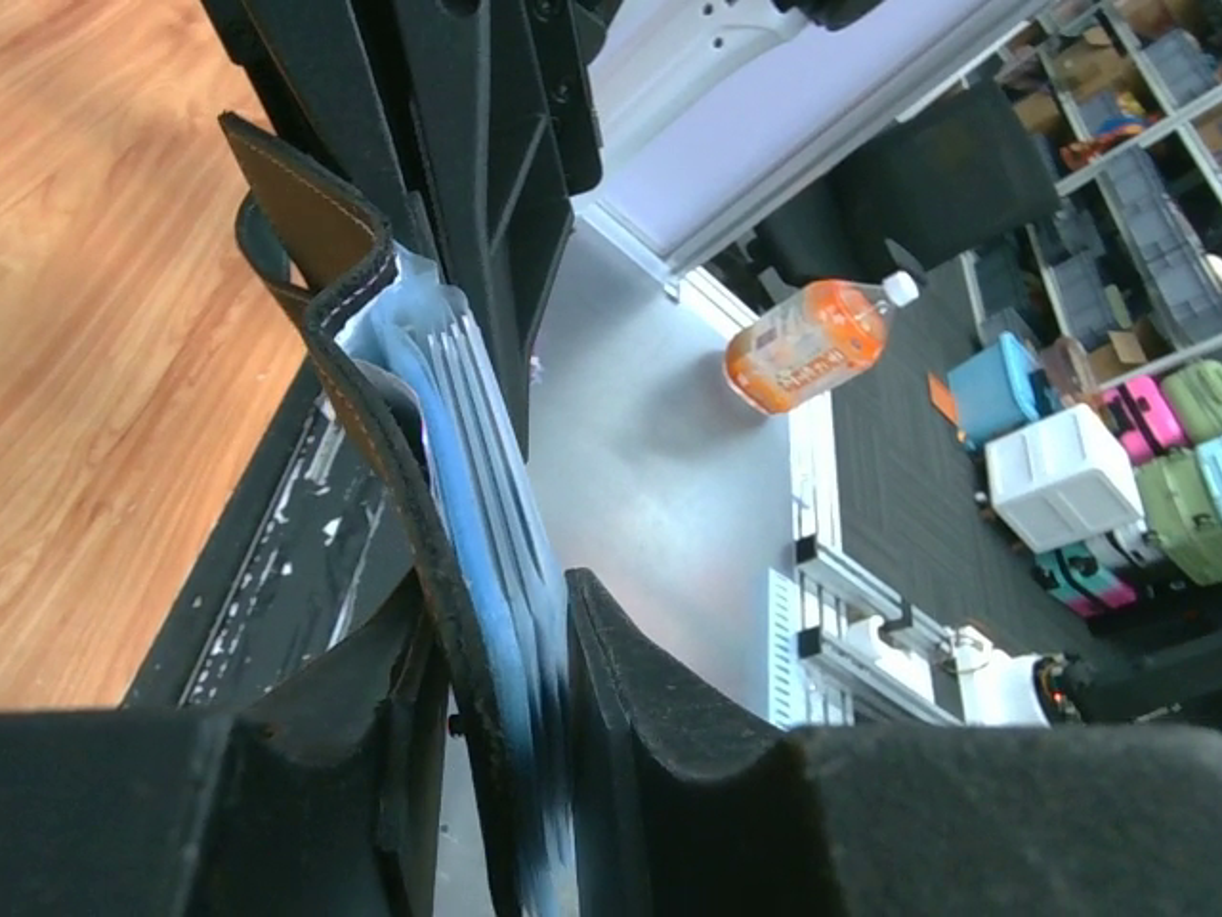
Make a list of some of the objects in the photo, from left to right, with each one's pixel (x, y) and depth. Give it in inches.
- orange drink bottle: [829, 333], 32.7 in
- black chair: [953, 178], 91.1 in
- light blue suitcase: [995, 392], 149.5 in
- gray storage bin: [997, 321], 176.4 in
- white storage box: [1060, 480], 130.4 in
- gray storage bin: [1083, 304], 164.8 in
- gray storage bin: [1096, 109], 182.7 in
- gray storage bin: [1131, 178], 165.9 in
- pink suitcase: [1137, 409], 143.6 in
- gray storage bin: [1179, 58], 172.5 in

